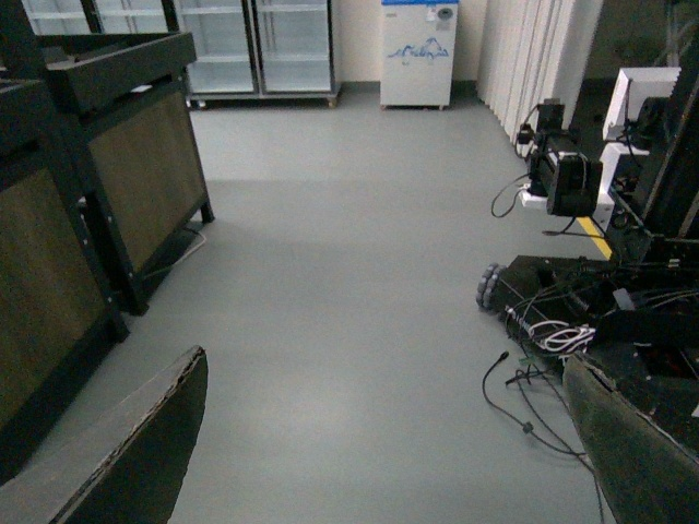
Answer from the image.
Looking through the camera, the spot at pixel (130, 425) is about 2.8 in away.
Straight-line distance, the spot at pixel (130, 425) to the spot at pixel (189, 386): 0.6 in.
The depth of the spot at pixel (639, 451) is 3.0 in.
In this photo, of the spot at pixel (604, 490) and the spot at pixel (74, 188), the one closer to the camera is the spot at pixel (604, 490).
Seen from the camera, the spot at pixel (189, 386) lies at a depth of 3.5 in.
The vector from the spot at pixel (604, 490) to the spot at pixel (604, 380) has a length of 0.9 in.
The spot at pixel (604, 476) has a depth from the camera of 3.4 in.
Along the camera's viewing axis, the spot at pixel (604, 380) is 3.4 in out.
